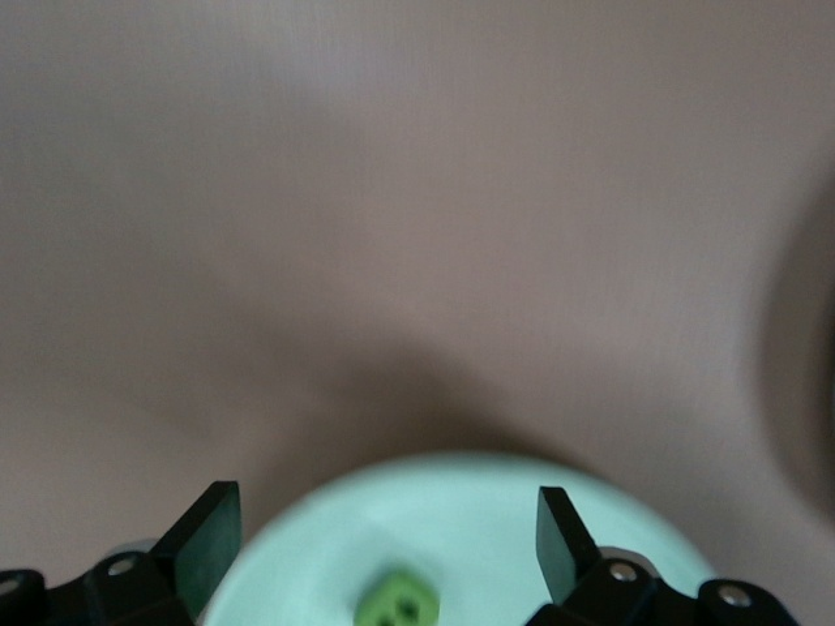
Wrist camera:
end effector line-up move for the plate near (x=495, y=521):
right 4 centimeters, then down 1 centimeter
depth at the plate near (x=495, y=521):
18 centimeters
